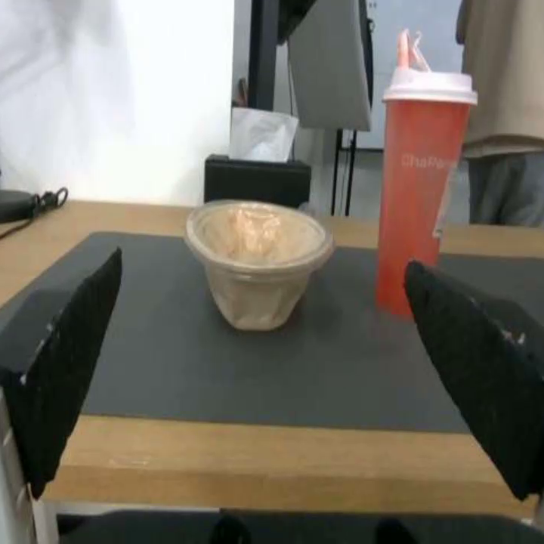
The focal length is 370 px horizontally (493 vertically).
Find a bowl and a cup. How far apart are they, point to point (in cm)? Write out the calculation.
Bowl: pixel (258, 250), depth: about 44.7 cm
Cup: pixel (429, 104), depth: about 34.0 cm
Offset in the image plane: about 18.1 cm
Depth offset = 44.7 - 34.0 = 10.7 cm
Total distance = sqrt(offset in the image plane^2 + depth offset^2) = sqrt(18.1^2 + 10.7^2) = 21.0 cm
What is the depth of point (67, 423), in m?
0.094
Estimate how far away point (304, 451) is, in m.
0.236
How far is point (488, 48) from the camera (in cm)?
103.6
